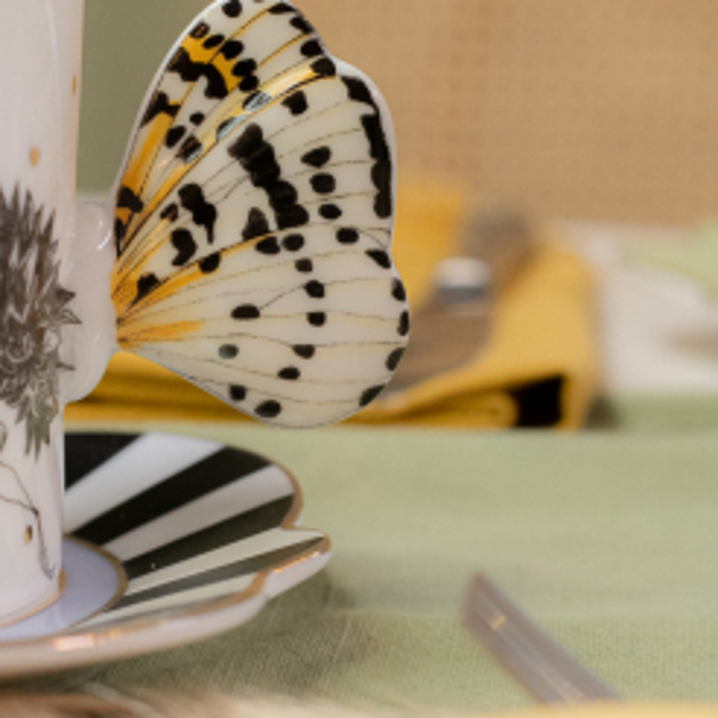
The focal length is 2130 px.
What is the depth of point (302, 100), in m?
0.344
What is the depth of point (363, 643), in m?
0.335
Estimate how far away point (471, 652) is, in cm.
33.3
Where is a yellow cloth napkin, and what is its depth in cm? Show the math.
Position in the image: (471, 395)
Edges: (68, 407), (593, 319)
Size in pixels = sqrt((593 - 68)**2 + (407 - 319)**2) = 532 px
Real size ~ 12.6 cm
Depth = focal length * real size / size in pixels = 2130 * 12.6 / 532 = 50.4 cm
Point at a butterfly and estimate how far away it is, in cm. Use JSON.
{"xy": [264, 220], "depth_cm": 34.7}
